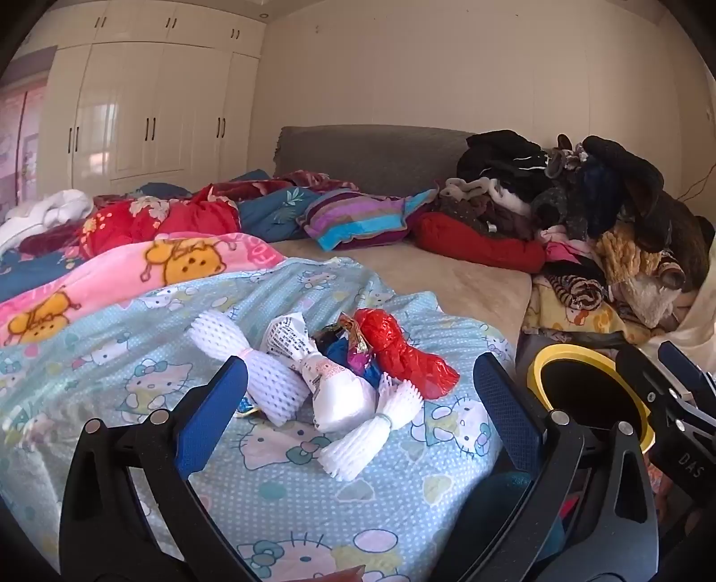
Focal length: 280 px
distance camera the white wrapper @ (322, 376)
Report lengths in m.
approximately 0.257 m

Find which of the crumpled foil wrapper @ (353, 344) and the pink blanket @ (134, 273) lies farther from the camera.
the pink blanket

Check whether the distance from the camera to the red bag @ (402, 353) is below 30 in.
yes

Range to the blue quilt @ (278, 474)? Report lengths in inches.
approximately 7.9 in

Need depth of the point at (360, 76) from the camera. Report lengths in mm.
approximately 1794 mm

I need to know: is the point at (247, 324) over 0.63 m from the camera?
no

